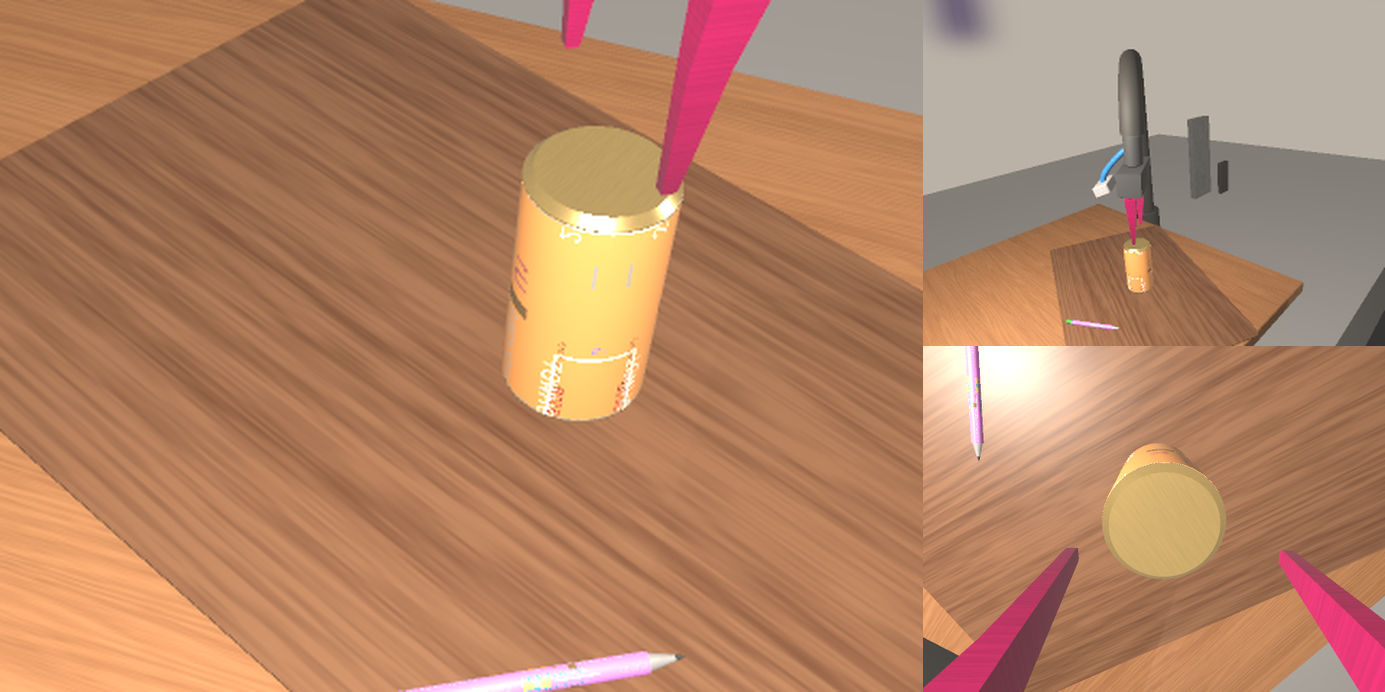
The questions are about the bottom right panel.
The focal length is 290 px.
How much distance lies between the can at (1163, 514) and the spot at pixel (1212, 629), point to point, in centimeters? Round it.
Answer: 22 cm
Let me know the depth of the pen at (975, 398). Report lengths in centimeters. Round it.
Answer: 23 cm
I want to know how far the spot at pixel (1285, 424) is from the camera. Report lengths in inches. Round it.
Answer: 10 in
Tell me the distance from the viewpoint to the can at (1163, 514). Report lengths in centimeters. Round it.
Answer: 15 cm
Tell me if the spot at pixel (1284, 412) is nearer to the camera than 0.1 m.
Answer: No
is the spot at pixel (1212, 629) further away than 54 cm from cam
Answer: No
